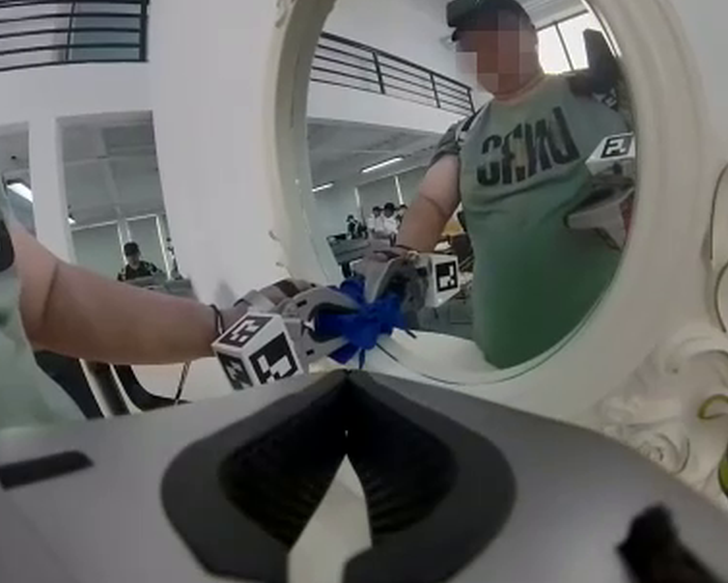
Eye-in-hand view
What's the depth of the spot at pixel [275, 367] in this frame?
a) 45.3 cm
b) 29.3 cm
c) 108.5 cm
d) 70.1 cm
b
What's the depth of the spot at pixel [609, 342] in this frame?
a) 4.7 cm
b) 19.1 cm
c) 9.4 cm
b
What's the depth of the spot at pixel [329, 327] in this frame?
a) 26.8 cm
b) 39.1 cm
b
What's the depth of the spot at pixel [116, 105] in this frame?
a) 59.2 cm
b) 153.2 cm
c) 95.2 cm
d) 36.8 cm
b
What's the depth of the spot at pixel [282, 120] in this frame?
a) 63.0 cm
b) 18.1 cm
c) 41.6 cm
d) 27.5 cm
c
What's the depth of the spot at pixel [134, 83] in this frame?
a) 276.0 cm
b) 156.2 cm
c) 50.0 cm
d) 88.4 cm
b
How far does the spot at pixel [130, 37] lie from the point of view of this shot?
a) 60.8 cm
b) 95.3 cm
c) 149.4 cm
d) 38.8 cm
c
